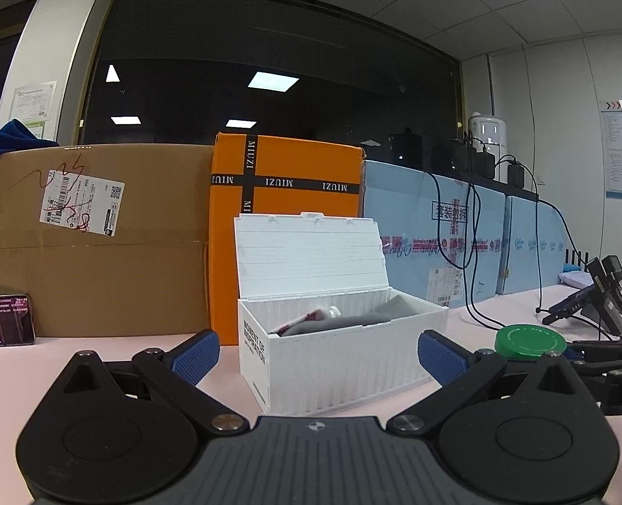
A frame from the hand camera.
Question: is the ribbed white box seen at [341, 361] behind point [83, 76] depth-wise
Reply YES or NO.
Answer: NO

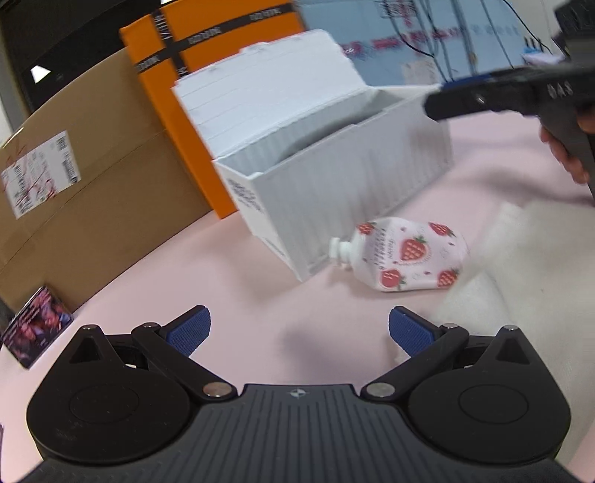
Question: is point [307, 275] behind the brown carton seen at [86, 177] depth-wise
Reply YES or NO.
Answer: NO

